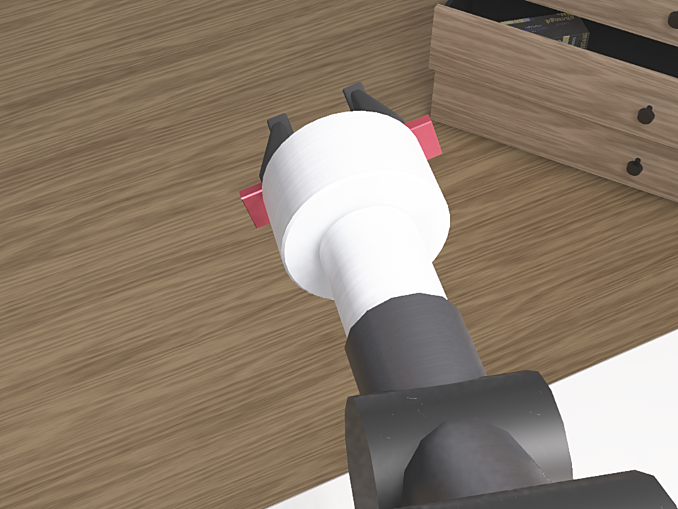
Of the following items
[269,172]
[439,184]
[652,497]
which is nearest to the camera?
[652,497]

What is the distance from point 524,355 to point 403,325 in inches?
61.32

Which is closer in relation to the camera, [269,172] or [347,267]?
[347,267]

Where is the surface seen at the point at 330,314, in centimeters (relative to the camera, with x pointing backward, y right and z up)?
(-209.6, -1.4, -9.5)

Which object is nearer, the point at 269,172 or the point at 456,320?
the point at 456,320

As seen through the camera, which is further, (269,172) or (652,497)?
(269,172)

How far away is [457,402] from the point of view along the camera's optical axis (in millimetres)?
484

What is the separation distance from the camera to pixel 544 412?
482 millimetres

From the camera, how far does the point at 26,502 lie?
6.091 feet

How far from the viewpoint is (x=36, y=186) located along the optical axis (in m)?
2.264

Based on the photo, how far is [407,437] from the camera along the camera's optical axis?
0.473 meters

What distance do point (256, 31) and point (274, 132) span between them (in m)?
1.951

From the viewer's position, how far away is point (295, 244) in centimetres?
58.4

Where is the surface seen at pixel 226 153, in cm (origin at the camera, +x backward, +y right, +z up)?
(-233.1, -19.9, 17.8)

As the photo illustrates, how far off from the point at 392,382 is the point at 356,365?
29 mm

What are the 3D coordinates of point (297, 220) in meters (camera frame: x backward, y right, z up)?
(-0.575, -0.018, 0.015)

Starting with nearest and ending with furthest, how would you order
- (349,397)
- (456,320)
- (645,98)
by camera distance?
1. (349,397)
2. (456,320)
3. (645,98)

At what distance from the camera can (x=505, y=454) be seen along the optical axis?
16.99 inches

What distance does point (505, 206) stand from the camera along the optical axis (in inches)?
89.17

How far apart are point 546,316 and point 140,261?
2.178 ft

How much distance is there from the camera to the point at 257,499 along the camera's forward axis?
1870 millimetres

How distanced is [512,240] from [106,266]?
67.3 centimetres

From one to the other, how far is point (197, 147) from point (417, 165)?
1784mm
